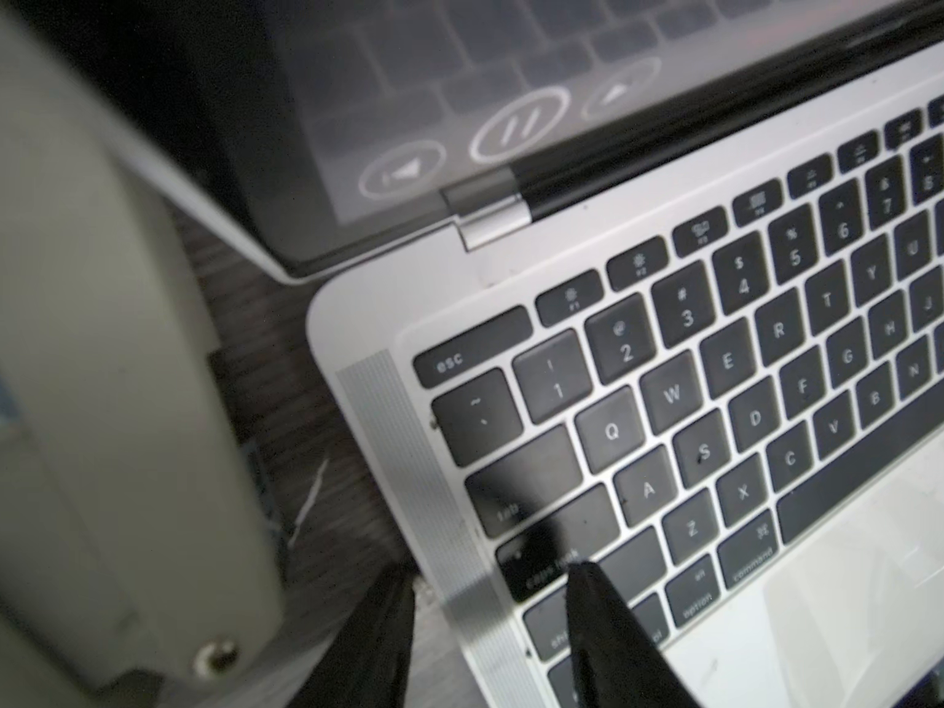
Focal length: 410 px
Input: Determine the displacement, expressed in the gripper frame, that brings the fingertips to the keyboard at x=879, y=298. Report lengths in centimetres. Format: JSON Use signs: + is right and up and forward.
Output: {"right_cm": 11.9, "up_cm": 4.6, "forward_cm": 5.6}
Input: For a student exercise: find the displacement, in the gripper frame, from the fingertips to the laptop. Report lengths in centimetres. Format: JSON Use signs: + is right and up and forward.
Output: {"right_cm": 4.7, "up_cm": 6.7, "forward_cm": 3.7}
